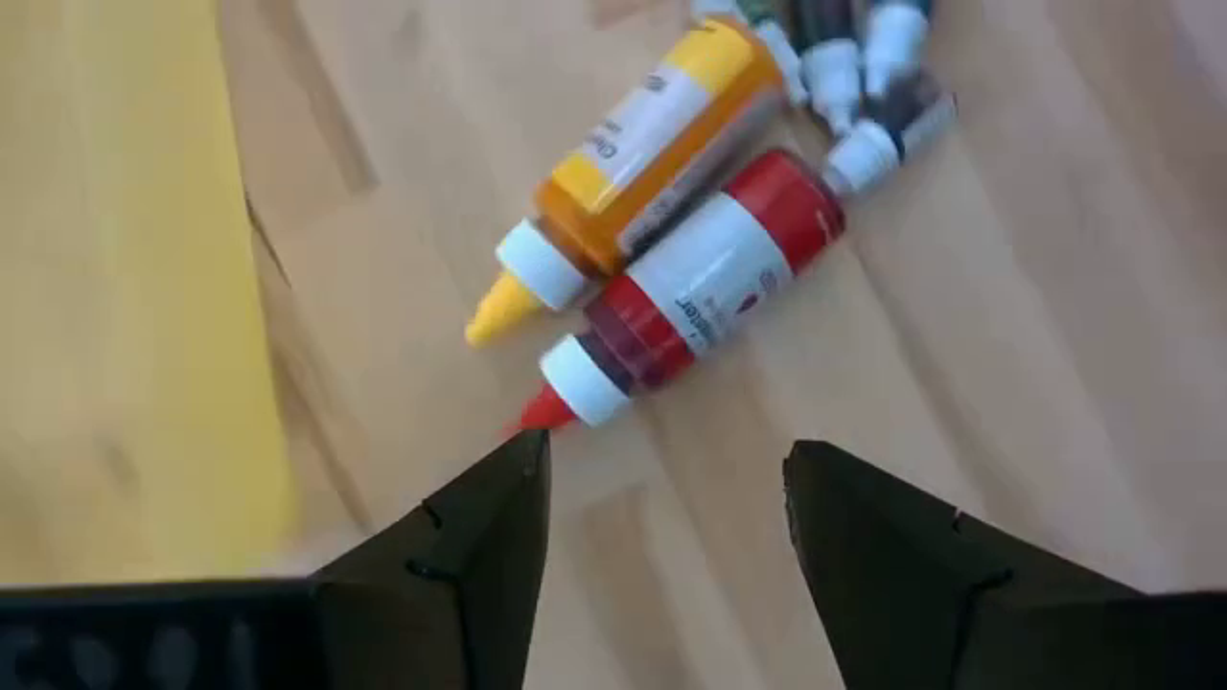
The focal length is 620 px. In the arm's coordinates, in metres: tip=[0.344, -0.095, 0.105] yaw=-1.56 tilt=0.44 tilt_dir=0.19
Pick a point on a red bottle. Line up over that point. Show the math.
Red bottle: at (708, 288)
Spot straight below the gripper: (675, 432)
Offset right in the picture ~ 0.009 m
Offset up in the picture ~ 0.041 m
Picture right, in the arm's axes = (cos(yaw), sin(yaw)) = (cos(-1.56), sin(-1.56)) = (0.011, -1.000)
Picture up, in the arm's axes = (-sin(yaw), cos(yaw)) = (1.000, 0.011)
Move = offset right * picture right + offset up * picture up = 0.009 * (0.011, -1.000) + 0.041 * (1.000, 0.011) = (0.041, -0.009) m
Target = tip + move = (0.344, -0.095) + (0.041, -0.009) = (0.385, -0.104) m
Length of the move = sqrt(0.041**2 + (-0.009)**2) = 0.042 m
Lined up already (within 0.02 m)? 0.042 >= 0.02, so no
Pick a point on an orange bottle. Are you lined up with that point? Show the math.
Orange bottle: at (643, 138)
Spot straight below the gripper: (675, 432)
Offset right in the picture ~ -0.008 m
Offset up in the picture ~ 0.082 m
Picture right, in the arm's axes = (cos(yaw), sin(yaw)) = (cos(-1.56), sin(-1.56)) = (0.011, -1.000)
Picture up, in the arm's axes = (-sin(yaw), cos(yaw)) = (1.000, 0.011)
Move = offset right * picture right + offset up * picture up = -0.008 * (0.011, -1.000) + 0.082 * (1.000, 0.011) = (0.082, 0.009) m
Target = tip + move = (0.344, -0.095) + (0.082, 0.009) = (0.426, -0.086) m
Length of the move = sqrt(0.082**2 + 0.009**2) = 0.082 m
Lined up (within 0.02 m)? 0.082 >= 0.02, so no
